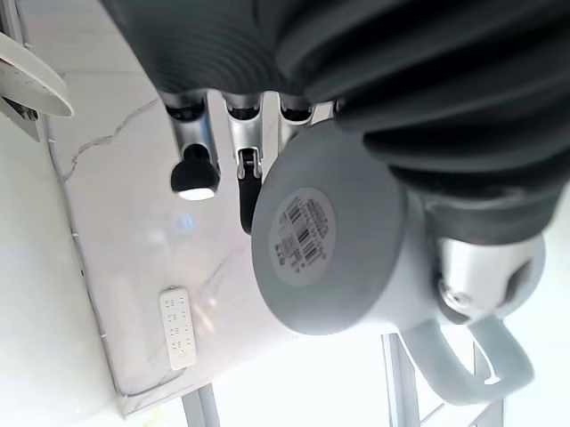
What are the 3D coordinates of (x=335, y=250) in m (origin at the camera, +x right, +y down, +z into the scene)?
(0.016, 0.007, 0.096)

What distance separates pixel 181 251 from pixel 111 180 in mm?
236

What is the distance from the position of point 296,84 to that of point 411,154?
38 mm

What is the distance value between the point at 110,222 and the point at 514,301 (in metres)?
0.756

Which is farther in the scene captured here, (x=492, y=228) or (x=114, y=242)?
(x=114, y=242)

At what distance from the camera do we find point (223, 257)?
2.662 feet

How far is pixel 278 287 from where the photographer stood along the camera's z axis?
4.54 inches

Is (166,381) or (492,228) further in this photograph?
(166,381)

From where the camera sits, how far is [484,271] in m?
0.078

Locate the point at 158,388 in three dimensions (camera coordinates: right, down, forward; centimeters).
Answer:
(-34.3, 42.1, 73.6)

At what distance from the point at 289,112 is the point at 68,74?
2.445 feet

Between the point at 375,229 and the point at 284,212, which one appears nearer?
the point at 375,229

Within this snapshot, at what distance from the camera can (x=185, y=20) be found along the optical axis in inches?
2.38

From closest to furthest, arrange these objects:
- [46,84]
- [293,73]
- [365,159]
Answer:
1. [293,73]
2. [365,159]
3. [46,84]

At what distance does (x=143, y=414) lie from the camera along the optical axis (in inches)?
28.42

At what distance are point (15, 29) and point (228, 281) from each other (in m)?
0.735

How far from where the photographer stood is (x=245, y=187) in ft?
0.516

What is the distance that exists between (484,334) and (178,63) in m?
0.142

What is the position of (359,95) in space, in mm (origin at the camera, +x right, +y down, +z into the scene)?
(16, -30, 61)

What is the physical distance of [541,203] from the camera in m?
0.061

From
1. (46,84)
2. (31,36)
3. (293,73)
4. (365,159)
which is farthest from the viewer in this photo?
(31,36)

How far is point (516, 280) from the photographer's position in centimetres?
8.1

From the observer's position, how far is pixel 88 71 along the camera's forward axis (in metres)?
0.621
